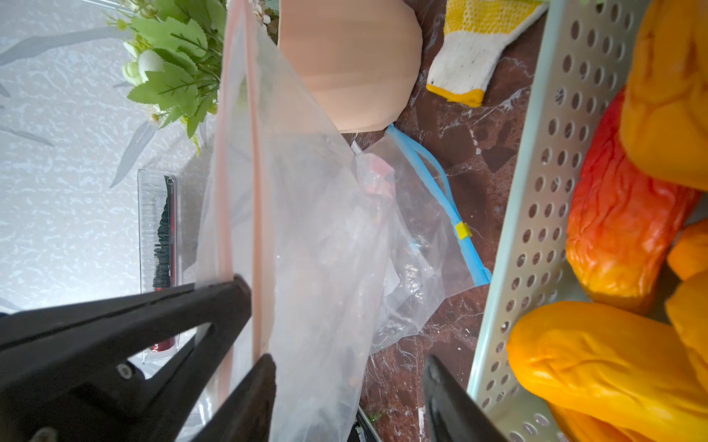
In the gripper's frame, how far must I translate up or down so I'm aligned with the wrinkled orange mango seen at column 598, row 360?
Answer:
2.5 cm down
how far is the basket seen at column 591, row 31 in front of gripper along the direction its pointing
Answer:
10.1 cm
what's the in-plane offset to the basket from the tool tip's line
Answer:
13.1 cm right; 11.4 cm up
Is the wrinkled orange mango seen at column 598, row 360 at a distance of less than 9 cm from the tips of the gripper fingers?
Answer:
no
